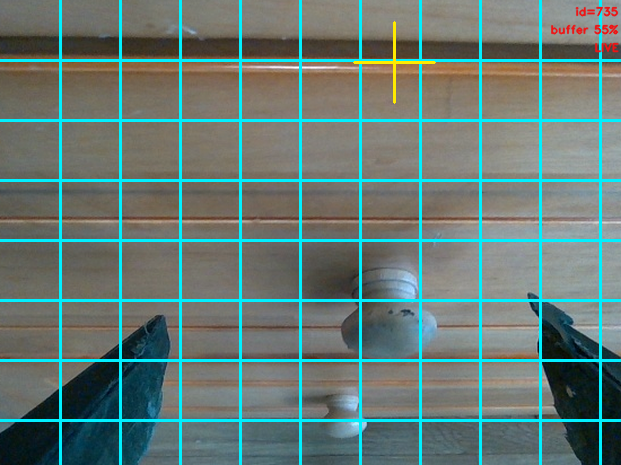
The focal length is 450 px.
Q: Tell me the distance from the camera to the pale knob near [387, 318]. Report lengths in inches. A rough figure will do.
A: 4
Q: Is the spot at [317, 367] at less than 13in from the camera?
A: yes
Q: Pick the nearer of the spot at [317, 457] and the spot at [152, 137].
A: spot at [152, 137]
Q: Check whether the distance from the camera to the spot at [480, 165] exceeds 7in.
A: no
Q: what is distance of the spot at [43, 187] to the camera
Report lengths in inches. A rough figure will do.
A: 3
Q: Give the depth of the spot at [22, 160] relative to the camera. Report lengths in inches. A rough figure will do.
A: 3
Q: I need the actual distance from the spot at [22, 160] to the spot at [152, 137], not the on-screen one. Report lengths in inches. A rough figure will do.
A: 1
